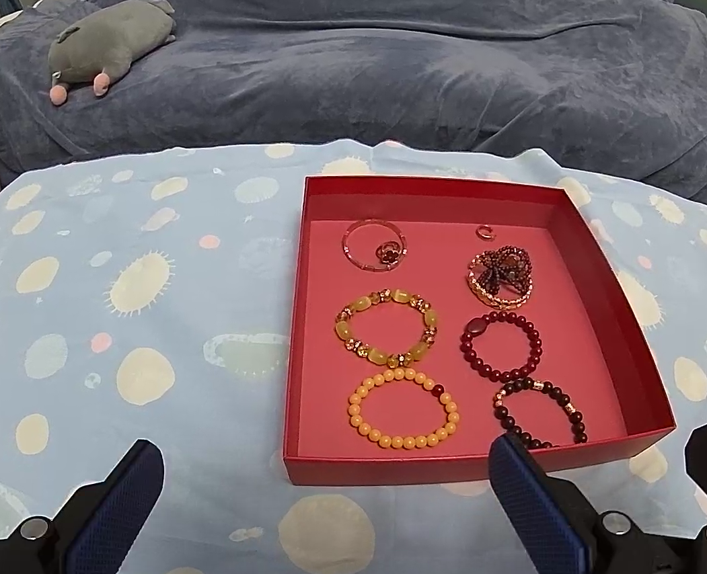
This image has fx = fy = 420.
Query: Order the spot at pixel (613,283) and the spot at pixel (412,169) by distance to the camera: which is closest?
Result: The spot at pixel (613,283)
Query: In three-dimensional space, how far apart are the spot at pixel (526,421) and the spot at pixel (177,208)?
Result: About 364mm
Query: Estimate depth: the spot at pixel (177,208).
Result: About 386mm
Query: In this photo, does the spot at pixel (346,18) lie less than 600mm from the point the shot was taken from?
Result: No
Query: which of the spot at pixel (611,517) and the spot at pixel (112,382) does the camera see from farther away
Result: The spot at pixel (112,382)
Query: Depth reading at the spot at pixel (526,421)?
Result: About 246mm
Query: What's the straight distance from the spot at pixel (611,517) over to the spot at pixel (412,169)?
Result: About 409mm
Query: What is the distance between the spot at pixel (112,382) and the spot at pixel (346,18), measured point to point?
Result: About 1150mm
